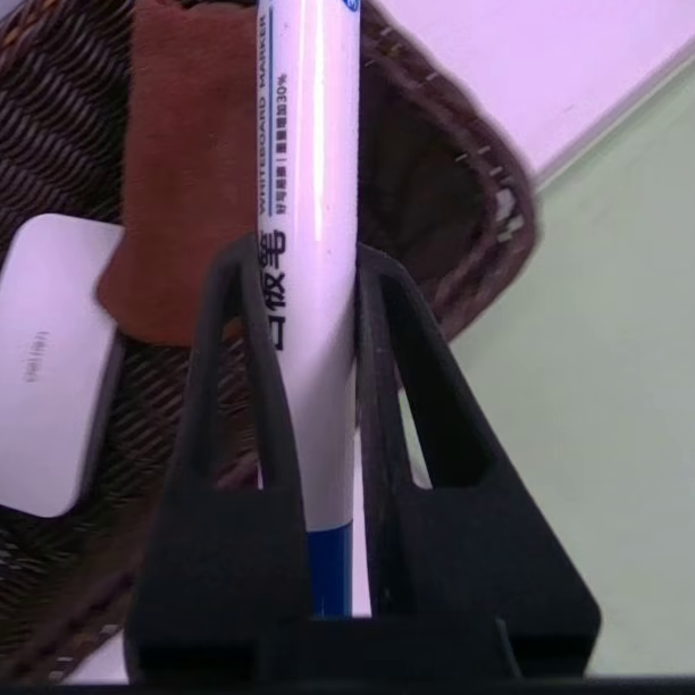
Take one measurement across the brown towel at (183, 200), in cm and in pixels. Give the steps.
Actual span ~ 13.0 cm
Endpoints: (165, 344), (209, 4)
Span in pixels = sqrt((209 - 165)**2 + (344 - 4)**2) = 343 px
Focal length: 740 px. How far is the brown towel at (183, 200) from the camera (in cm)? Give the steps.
Distance = focal length * actual span / span in pixels = 740 * 13.0 / 343 = 28.0 cm
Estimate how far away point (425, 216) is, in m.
0.287
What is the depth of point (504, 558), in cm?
7.2
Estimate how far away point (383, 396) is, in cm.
9.3
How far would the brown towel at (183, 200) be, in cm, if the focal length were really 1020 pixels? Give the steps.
Distance = focal length * actual span / span in pixels = 1020 * 13.0 / 343 = 38.7 cm
